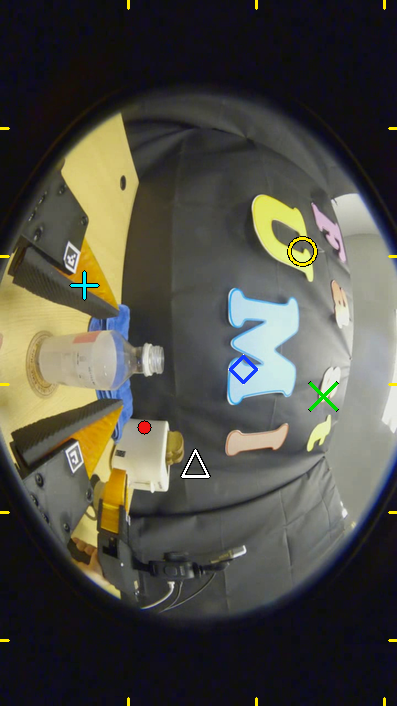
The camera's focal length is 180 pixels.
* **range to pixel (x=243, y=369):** 0.552m.
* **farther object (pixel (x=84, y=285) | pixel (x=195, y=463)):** Pixel (x=195, y=463).
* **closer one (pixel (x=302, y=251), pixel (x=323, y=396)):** Pixel (x=302, y=251).
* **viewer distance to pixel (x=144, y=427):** 0.467m.
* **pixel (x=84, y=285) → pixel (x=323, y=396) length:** 1.010m.
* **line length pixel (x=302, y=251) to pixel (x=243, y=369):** 0.595m.
